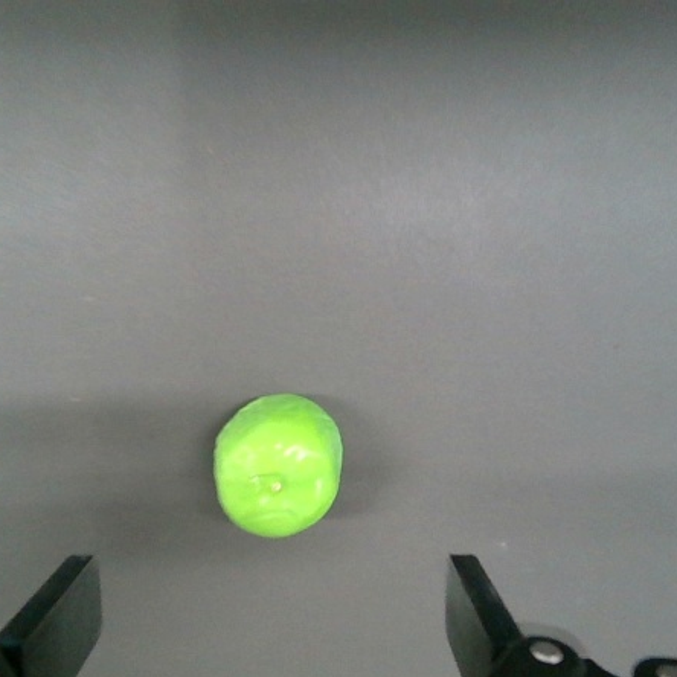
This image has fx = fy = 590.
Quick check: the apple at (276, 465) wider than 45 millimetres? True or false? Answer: true
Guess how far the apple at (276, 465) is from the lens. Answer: 29.6 centimetres
